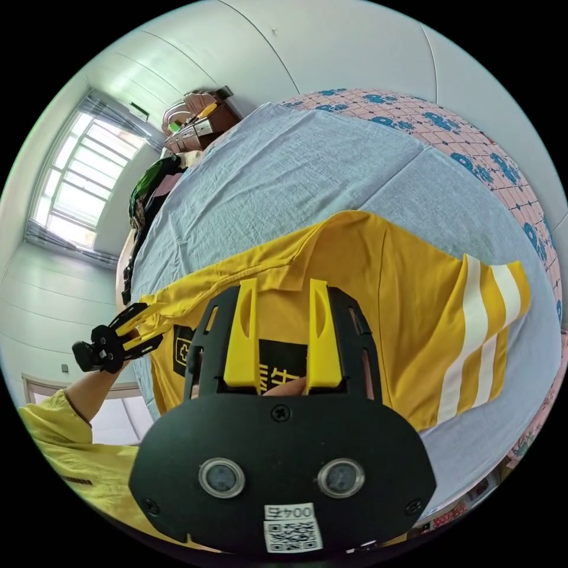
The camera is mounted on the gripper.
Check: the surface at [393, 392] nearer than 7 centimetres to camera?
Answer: No.
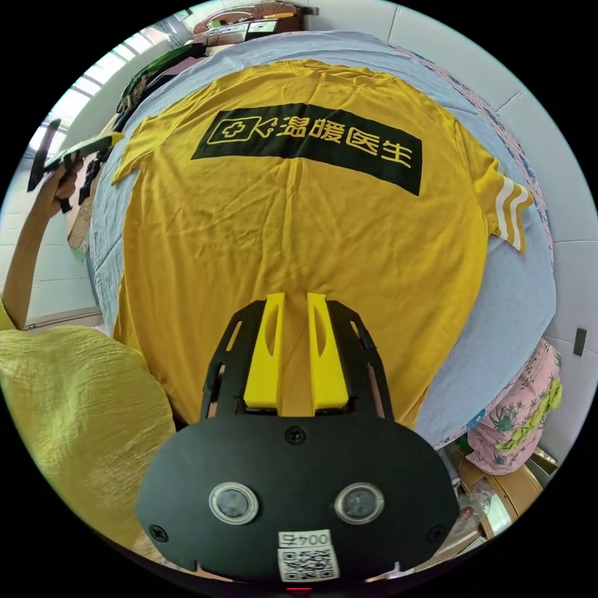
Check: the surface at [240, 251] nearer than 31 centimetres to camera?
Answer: Yes.
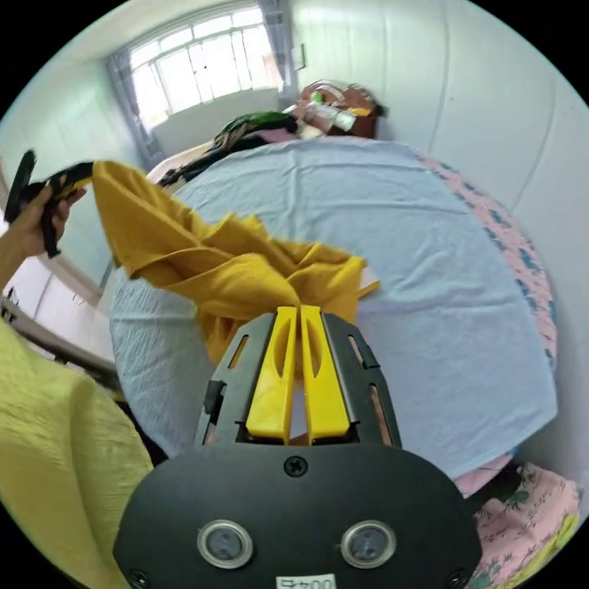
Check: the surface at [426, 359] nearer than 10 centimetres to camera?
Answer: No.
